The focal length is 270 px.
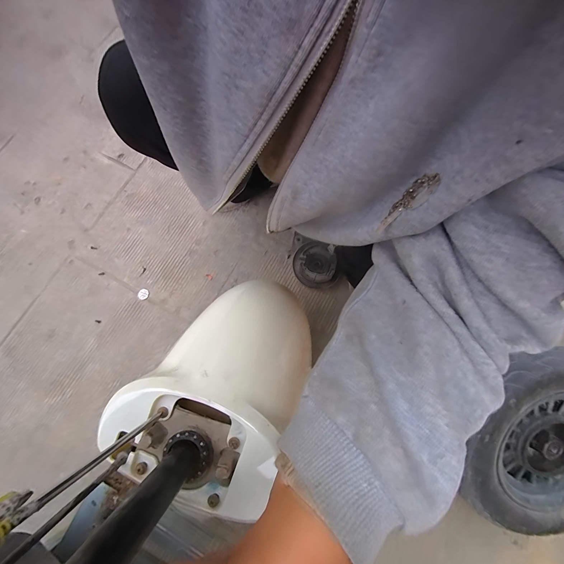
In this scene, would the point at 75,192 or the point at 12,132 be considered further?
the point at 12,132

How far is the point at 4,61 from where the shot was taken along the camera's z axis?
1.01 m

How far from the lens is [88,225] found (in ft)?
2.40

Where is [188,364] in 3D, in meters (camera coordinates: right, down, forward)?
(-0.104, 0.092, 0.299)

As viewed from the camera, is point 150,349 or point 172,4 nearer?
point 172,4

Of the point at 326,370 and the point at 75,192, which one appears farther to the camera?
the point at 75,192

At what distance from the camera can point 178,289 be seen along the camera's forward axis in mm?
668

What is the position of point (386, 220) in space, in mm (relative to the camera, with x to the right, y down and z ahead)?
(69, -41, 178)

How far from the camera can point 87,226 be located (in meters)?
0.73

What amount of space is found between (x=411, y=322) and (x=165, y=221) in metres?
0.71

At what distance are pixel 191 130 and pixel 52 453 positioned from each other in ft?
2.45

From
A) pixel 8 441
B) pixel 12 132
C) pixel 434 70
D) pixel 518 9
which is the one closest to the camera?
pixel 518 9

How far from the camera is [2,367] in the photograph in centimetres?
62.7

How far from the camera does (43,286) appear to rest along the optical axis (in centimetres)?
67.8

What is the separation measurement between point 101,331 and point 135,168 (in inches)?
18.39

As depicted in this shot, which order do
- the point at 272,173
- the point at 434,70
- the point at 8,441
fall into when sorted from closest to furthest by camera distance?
the point at 434,70 → the point at 272,173 → the point at 8,441

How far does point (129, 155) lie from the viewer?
78.2cm

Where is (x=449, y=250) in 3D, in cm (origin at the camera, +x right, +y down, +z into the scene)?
(10.2, -1.9, 16.4)

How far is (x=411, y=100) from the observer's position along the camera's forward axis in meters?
0.14

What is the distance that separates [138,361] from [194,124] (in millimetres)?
581

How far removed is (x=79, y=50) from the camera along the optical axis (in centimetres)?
90.6

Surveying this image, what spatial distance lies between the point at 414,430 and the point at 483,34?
7.52 inches
